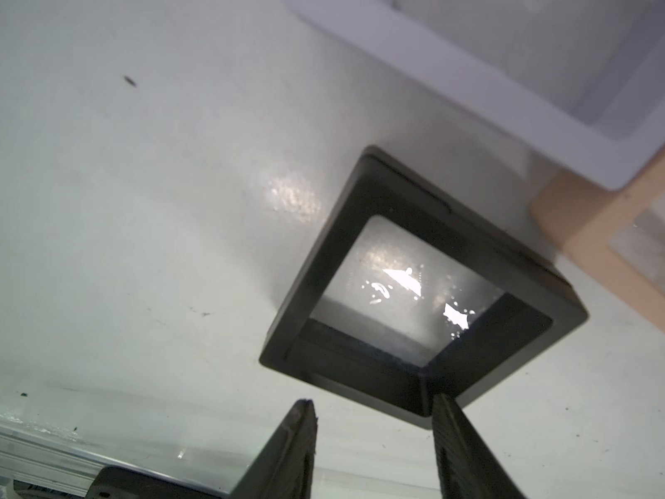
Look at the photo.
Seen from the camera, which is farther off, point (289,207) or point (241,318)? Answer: Point (241,318)
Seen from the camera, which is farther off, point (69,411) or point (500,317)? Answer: Point (69,411)
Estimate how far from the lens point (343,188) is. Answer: About 7.3 cm
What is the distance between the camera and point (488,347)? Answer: About 8.4 cm
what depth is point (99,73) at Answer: About 6.9 cm
